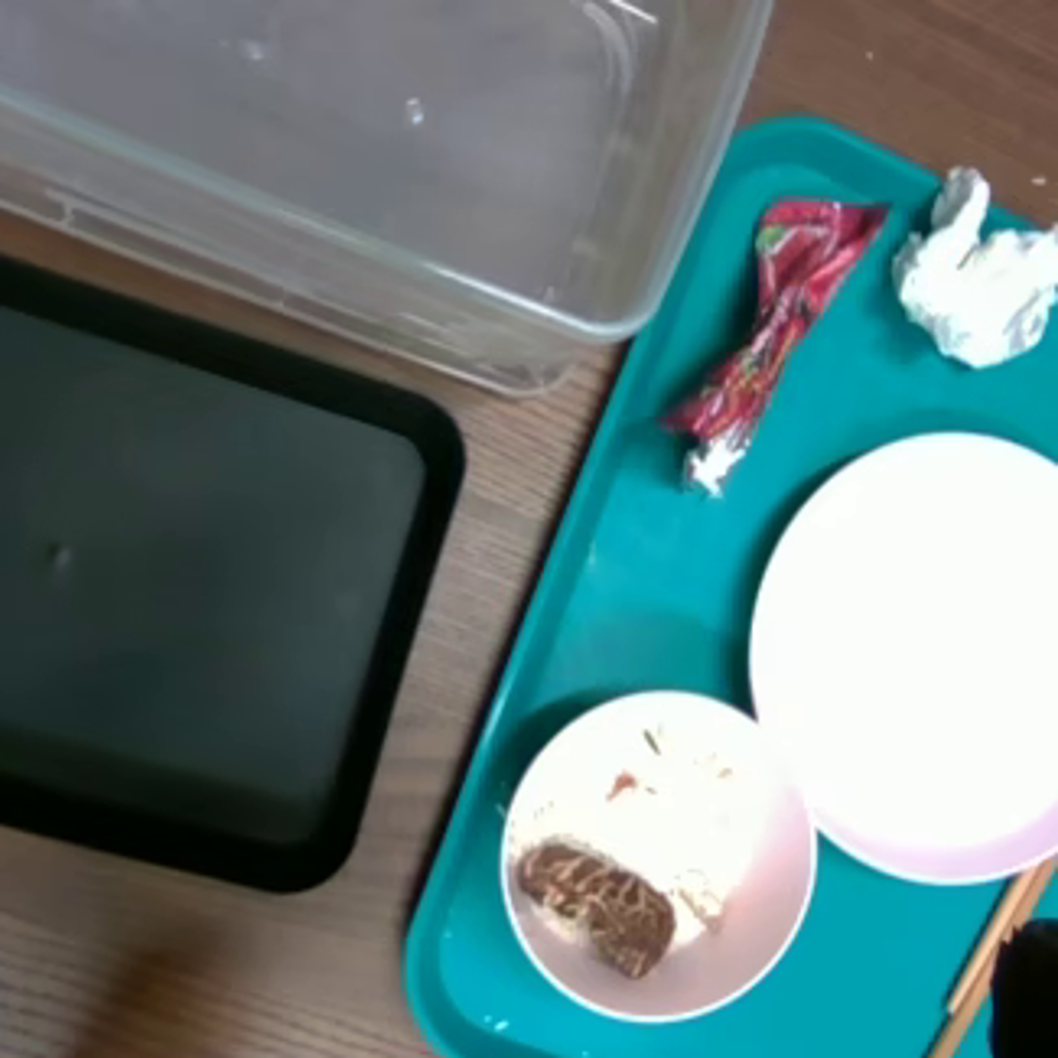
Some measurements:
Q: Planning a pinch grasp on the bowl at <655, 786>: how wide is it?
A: around 4.6 in
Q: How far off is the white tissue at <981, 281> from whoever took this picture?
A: around 16.9 in
